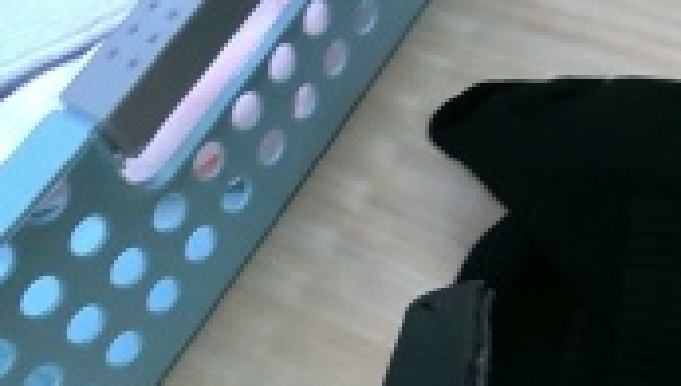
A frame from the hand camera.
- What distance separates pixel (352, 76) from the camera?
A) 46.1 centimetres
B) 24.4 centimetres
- B
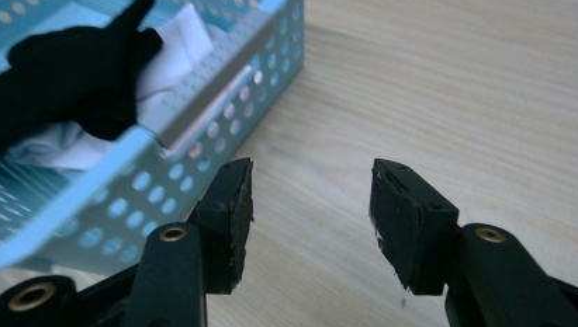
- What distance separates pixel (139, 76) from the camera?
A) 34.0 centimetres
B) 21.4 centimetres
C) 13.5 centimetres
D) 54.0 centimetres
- B
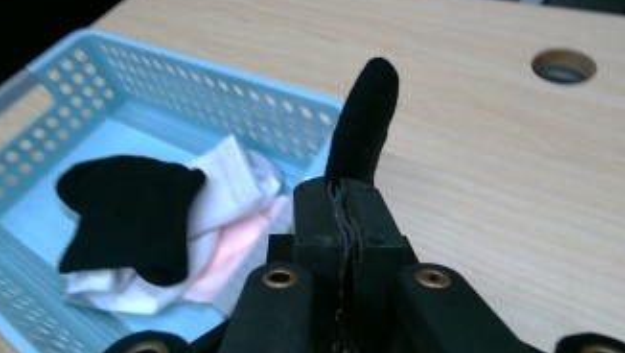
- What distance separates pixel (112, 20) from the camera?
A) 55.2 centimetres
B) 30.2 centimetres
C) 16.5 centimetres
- A
